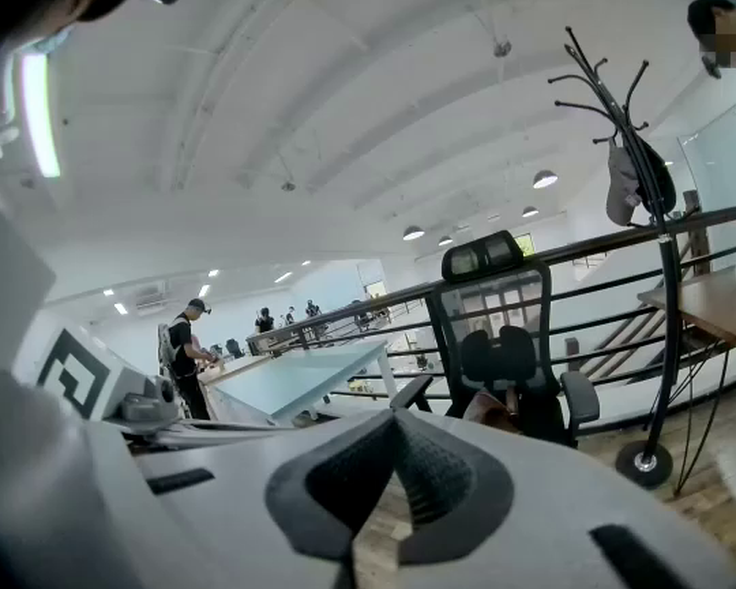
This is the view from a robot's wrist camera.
Prompt: How far away from the viewer does the bag at (x=496, y=409) sit (m)?
Response: 0.57 metres

Prompt: Which is the more distant of the spot at (x=271, y=225) and the chair at (x=506, y=323)?
Response: the spot at (x=271, y=225)

Prompt: Can you tell me whether the spot at (x=274, y=255) or the spot at (x=289, y=161) is closer to the camera?
Response: the spot at (x=289, y=161)

Prompt: Is the spot at (x=526, y=326) less than 0.99 metres out from the lens?
Response: yes

